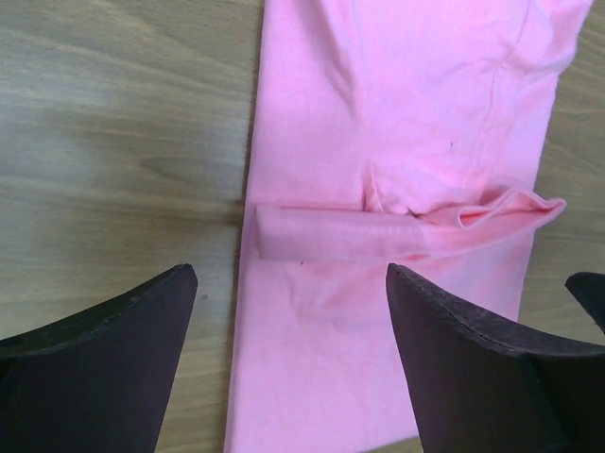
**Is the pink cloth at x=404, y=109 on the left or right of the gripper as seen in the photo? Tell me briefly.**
right

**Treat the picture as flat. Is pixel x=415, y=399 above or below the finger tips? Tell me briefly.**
Pixel x=415, y=399 appears below the finger tips in the picture.

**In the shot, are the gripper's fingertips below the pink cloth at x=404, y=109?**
yes

